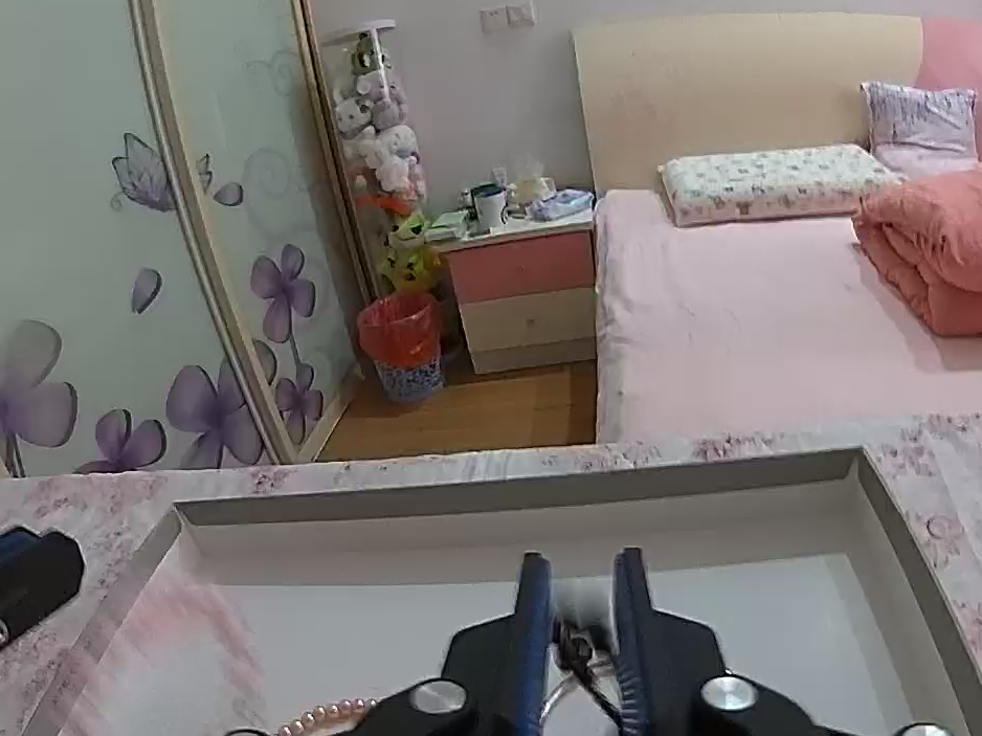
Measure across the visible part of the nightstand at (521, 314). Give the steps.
Real size ~ 46.1 cm
Opposite edges: (511, 220), (528, 367)
Size in the image = sqrt((528 - 511)**2 + (367 - 220)**2) = 148 px
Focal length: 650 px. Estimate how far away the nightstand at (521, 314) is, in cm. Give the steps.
Depth = focal length * real size / size in the image = 650 * 46.1 / 148 = 202.5 cm
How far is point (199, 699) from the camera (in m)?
0.210
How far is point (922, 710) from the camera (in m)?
0.169
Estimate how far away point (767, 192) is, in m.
1.579
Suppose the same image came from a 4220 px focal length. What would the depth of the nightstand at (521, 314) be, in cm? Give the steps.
Depth = focal length * real size / size in the image = 4220 * 46.1 / 148 = 1314.5 cm
